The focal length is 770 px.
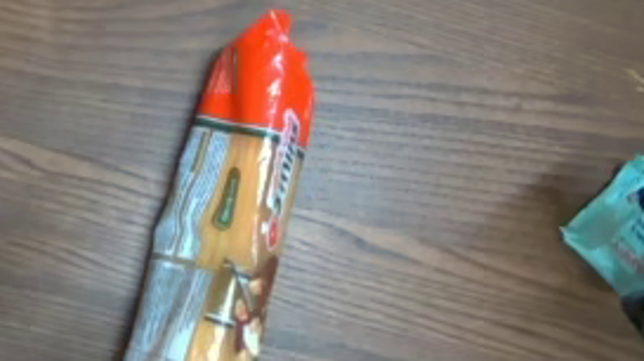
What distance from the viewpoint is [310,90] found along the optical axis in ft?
1.439

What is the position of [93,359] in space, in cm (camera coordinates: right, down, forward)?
(-12.7, 9.9, 42.8)

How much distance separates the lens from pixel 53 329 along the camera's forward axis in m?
0.424

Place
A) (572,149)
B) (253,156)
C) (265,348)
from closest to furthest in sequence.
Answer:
(253,156) → (265,348) → (572,149)

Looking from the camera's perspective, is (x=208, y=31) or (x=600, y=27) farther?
(x=600, y=27)

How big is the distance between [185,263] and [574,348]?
0.257 m

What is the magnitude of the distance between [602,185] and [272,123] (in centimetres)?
24.0

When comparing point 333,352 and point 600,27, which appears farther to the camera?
point 600,27

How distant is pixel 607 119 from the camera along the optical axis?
1.746ft

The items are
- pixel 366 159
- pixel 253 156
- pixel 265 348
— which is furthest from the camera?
pixel 366 159

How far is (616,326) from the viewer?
0.515 m

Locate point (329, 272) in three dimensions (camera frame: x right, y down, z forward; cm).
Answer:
(0.3, 5.4, 46.9)

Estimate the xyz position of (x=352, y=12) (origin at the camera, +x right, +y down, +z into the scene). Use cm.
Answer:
(1.9, -10.9, 49.3)

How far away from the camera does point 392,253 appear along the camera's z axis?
0.481m

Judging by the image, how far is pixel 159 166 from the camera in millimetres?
449

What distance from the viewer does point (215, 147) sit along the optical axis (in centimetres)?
42.1

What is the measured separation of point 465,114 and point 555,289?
0.404ft

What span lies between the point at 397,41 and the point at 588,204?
16.1 centimetres

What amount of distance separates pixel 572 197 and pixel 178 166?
10.14 inches

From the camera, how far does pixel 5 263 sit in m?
0.421

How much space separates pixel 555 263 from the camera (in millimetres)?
509

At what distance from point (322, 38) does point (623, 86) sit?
0.215m

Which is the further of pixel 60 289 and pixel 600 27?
pixel 600 27
